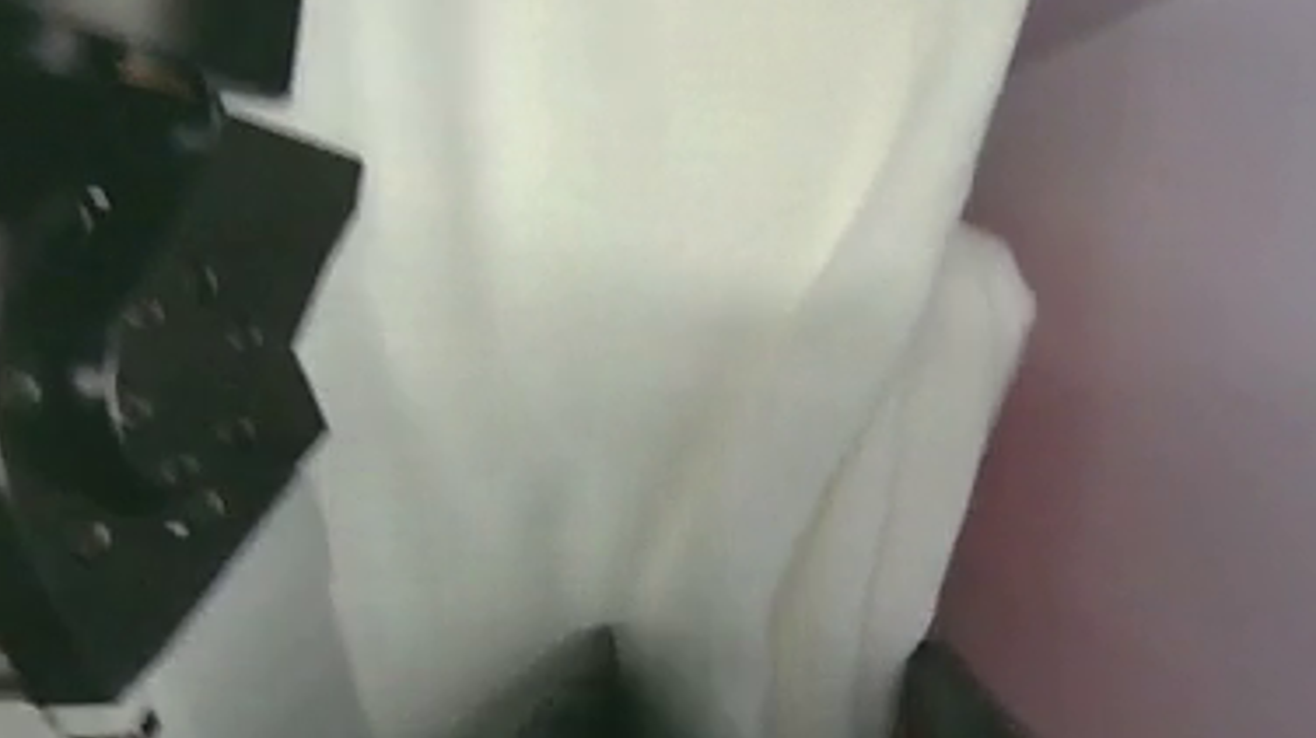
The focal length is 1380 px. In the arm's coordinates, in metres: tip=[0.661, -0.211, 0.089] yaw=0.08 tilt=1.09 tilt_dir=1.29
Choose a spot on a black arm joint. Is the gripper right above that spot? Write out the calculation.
Black arm joint: at (82, 362)
Spot straight below the gripper: (755, 663)
Offset right in the picture ≈ -0.066 m
Offset up in the picture ≈ 0.025 m
Picture right, in the arm's axes = (cos(yaw), sin(yaw)) = (cos(0.08), sin(0.08)) = (0.997, 0.080)
Picture up, in the arm's axes = (-sin(yaw), cos(yaw)) = (-0.080, 0.997)
Move = offset right × picture right + offset up × picture up = -0.066 × (0.997, 0.080) + 0.025 × (-0.080, 0.997) = (-0.068, 0.020) m
New position = tip + move = (0.661, -0.211) + (-0.068, 0.020) = (0.593, -0.191) m
Distance to move = √((-0.068)² + 0.020²) = 0.071 m
Lined up (within 0.02 m)? 0.071 ≥ 0.02, so no
